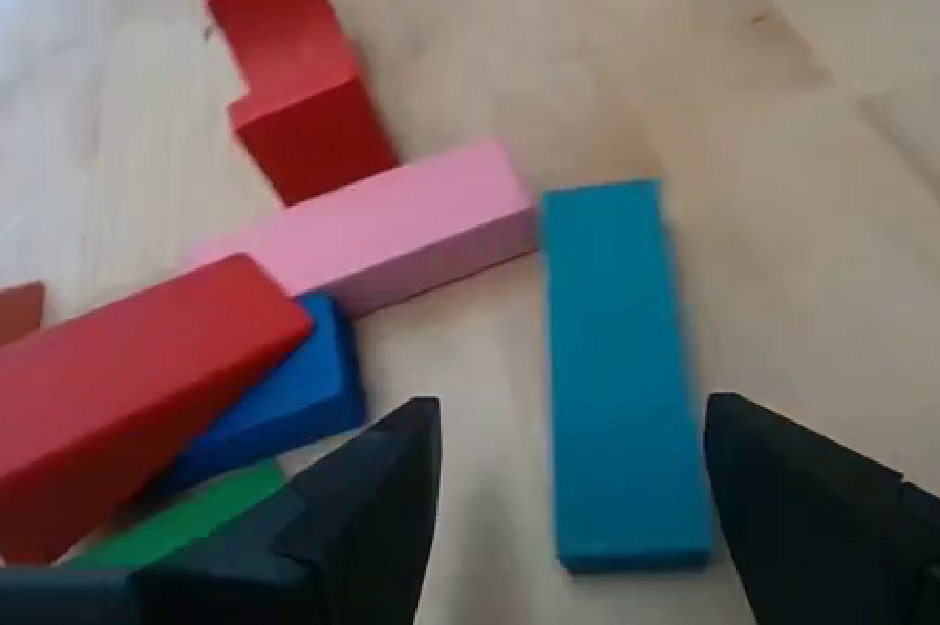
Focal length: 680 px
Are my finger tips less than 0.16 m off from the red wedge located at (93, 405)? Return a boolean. true
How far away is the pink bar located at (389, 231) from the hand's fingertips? About 6.0 cm from the pink bar located at (389, 231).
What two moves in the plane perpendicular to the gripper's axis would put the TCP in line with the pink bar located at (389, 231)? Aligning the claw with the pink bar located at (389, 231) in the tool frame takes 3.6 cm to the left and 2.4 cm up.
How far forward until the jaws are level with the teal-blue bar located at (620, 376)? About 0.9 cm.
